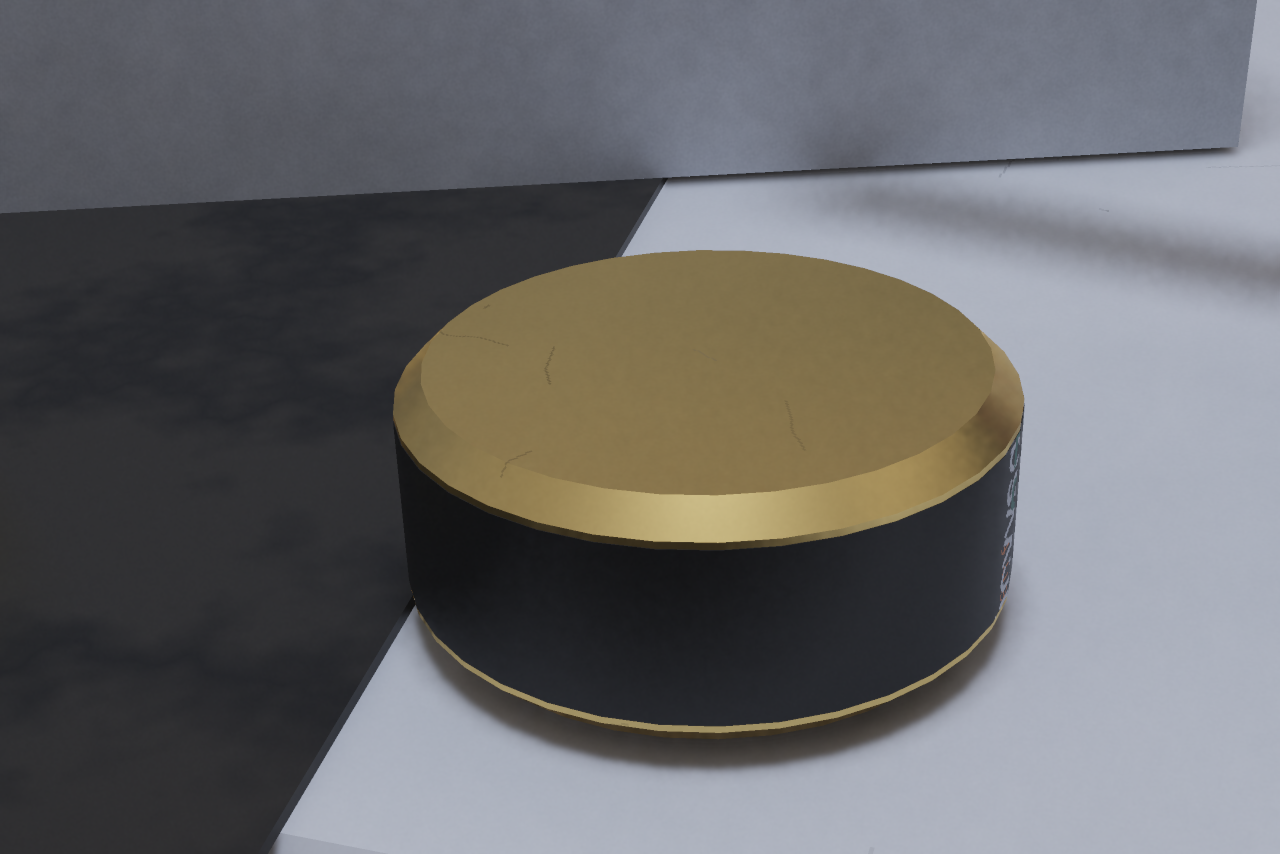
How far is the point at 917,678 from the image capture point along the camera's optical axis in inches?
8.89

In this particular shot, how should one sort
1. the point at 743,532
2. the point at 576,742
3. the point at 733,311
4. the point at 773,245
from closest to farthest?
the point at 743,532, the point at 576,742, the point at 733,311, the point at 773,245

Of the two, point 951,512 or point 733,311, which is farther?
point 733,311

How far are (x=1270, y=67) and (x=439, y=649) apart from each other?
0.333 meters

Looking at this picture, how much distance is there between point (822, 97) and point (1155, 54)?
0.251 ft

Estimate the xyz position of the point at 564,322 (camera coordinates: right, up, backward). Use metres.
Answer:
(-0.011, 0.015, -0.254)

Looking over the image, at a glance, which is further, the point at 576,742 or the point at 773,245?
the point at 773,245

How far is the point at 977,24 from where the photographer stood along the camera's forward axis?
0.402 m

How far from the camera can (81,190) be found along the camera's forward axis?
402 millimetres

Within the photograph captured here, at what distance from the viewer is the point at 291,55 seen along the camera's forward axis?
39.2 centimetres

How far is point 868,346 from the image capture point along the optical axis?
0.244 metres

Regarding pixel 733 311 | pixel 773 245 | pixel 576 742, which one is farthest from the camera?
pixel 773 245

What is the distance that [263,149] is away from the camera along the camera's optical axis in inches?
15.80

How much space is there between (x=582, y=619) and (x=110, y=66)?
22.9 cm

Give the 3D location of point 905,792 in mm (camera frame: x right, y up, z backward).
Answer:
(32, -44, -218)

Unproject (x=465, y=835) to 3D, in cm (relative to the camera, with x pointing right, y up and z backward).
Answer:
(-2.1, -4.8, -21.3)

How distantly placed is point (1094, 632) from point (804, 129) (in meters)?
0.190

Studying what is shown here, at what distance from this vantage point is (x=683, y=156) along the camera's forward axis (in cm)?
41.0

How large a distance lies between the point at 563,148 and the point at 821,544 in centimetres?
21.6

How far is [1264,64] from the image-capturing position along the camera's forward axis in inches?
19.15

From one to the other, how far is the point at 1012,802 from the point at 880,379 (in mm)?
56

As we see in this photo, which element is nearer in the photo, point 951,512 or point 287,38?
point 951,512

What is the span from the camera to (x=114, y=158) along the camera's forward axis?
15.73 inches
